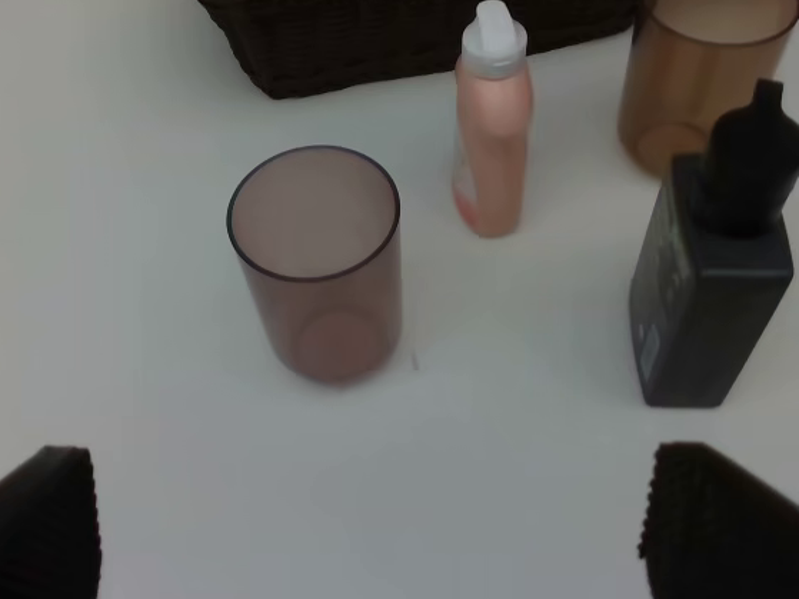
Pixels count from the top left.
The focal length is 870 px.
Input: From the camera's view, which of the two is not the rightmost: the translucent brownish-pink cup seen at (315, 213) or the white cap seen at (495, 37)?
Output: the translucent brownish-pink cup
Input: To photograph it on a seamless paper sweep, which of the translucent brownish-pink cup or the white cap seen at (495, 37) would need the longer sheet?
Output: the translucent brownish-pink cup
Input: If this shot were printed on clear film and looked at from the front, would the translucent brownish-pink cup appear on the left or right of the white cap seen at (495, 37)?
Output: left
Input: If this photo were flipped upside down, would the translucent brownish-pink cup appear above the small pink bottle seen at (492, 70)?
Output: yes
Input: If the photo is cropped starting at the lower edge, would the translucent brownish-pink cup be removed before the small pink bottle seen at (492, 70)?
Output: yes
